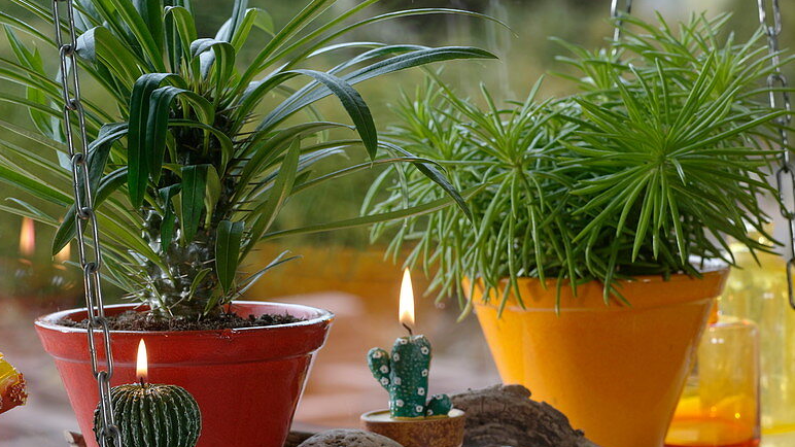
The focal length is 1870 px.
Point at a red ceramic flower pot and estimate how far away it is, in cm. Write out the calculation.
Pixel: (221, 391)
Edge pixels: (36, 323), (287, 427)
Span in pixels = sqrt((287 - 36)^2 + (427 - 323)^2) = 272 px
True span: about 14.6 cm
Depth = focal length * true span / span in pixels = 1870 * 14.6 / 272 = 100.4 cm
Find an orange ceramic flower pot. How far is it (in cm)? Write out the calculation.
Pixel: (605, 353)
Edge pixels: (489, 349), (691, 353)
Span in pixels = sqrt((691 - 489)^2 + (353 - 349)^2) = 202 px
True span: about 12.6 cm
Depth = focal length * true span / span in pixels = 1870 * 12.6 / 202 = 116.6 cm
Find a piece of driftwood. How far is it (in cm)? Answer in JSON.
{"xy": [531, 436], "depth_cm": 112.8}
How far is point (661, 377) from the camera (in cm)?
116.8
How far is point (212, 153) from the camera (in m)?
1.013
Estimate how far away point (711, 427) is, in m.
1.270
